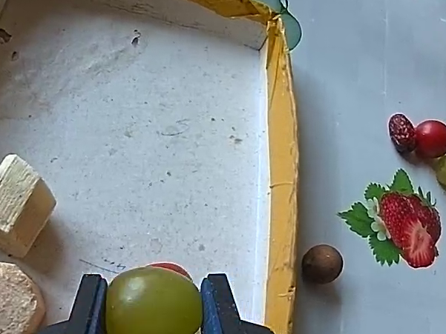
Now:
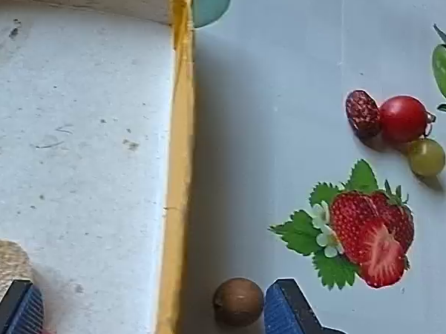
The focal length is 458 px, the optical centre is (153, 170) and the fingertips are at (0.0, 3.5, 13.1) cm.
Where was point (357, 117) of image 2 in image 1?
[398, 134]
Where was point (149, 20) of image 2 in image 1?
[242, 44]
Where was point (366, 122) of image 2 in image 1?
[406, 139]
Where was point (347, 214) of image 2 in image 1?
[392, 209]
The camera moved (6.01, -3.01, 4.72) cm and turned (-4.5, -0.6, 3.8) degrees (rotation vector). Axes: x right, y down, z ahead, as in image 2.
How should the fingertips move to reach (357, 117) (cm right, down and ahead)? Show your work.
Match in image 1: (398, 134)
Lens distortion: too large to triangulate
Depth by eye ≈ 24.5 cm
Right of the camera ≈ 11.8 cm
Down from the camera ≈ -3.1 cm
From the fingertips = (right, down, depth) − fingertips = (11.8, -3.1, 24.5) − (0.0, 3.5, 13.1) = (11.8, -6.6, 11.4) cm
Between the fingers? no
